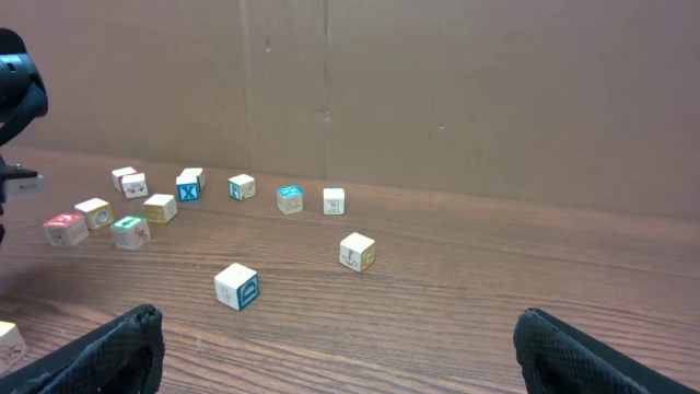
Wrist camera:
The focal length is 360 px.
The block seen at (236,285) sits 34 centimeters from the camera.
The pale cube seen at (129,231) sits 42 centimeters from the camera.
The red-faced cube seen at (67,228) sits 43 centimeters from the camera.
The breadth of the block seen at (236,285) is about 4 centimeters.
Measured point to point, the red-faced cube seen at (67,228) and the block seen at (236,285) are 26 centimeters apart.
